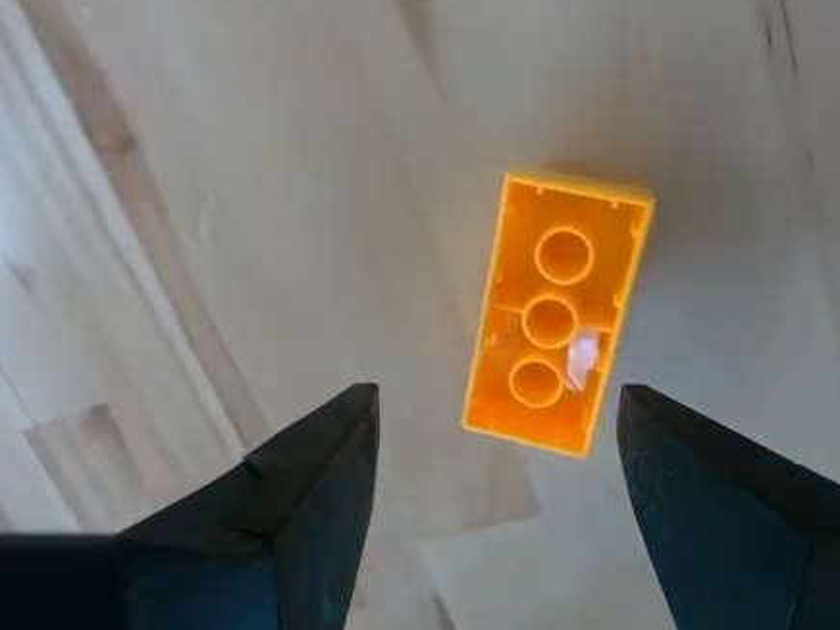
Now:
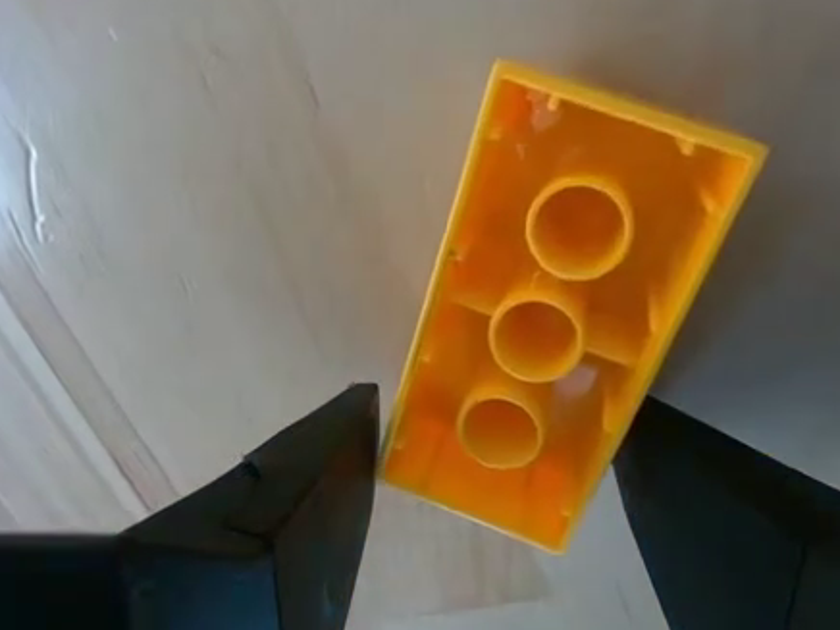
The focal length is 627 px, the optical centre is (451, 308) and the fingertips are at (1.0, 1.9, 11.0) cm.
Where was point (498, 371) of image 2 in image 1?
[531, 345]
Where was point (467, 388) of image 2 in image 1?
[514, 358]
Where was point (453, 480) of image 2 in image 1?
[510, 418]
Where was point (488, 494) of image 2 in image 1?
[532, 423]
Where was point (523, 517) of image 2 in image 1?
[555, 435]
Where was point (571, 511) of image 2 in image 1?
[587, 427]
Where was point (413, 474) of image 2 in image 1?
[483, 418]
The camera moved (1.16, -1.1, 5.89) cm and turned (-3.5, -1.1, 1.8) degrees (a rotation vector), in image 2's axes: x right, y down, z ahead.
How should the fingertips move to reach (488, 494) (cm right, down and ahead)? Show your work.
Same point in image 1: (532, 423)
Lens distortion: small
Corrected for the turn = (532, 423) rotated by (3.5, 1.1, -1.8) degrees = (546, 381)
Parallax in y = 381 - 494 = -113 px
Pixels from centre = 381 - 308 = 73 px
Depth = (focal length * move down - pixels from centre * move ahead) / parallax = (627 * (-1.1) - 73 * 5.89) / (-113) = (-689.7 - 429.97) / (-113) = -1119.67 / (-113) = 9.9 cm
Right of the camera = (x - centre x) * depth / focal length = (488 - 451) * 9.9 / 627 = 0.6 cm
Down from the camera = (y - centre y) * depth / focal length = (494 - 308) * 9.9 / 627 = 2.9 cm
From the fingertips = (right, down, depth) - fingertips = (0.6, 2.9, 9.9) - (1.0, 1.9, 11.0) = (-0.4, 1.0, -1.1) cm
Between the fingers? yes
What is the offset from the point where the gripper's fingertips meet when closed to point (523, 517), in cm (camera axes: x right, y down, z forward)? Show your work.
Same point in image 1: (555, 435)
Lens distortion: small
Corrected for the turn = (555, 435) rotated by (3.5, 1.1, -1.8) degrees = (570, 392)
Parallax in y = 392 - 517 = -125 px
Pixels from centre = 392 - 308 = 84 px
Depth = (focal length * move down - pixels from centre * move ahead) / parallax = (627 * (-1.1) - 84 * 5.89) / (-125) = (-689.7 - 494.76) / (-125) = -1184.46 / (-125) = 9.5 cm
Right of the camera = (x - centre x) * depth / focal length = (523 - 451) * 9.5 / 627 = 1.1 cm
Down from the camera = (y - centre y) * depth / focal length = (517 - 308) * 9.5 / 627 = 3.2 cm
From the fingertips = (right, down, depth) - fingertips = (1.1, 3.2, 9.5) - (1.0, 1.9, 11.0) = (0.1, 1.3, -1.5) cm
Between the fingers? yes
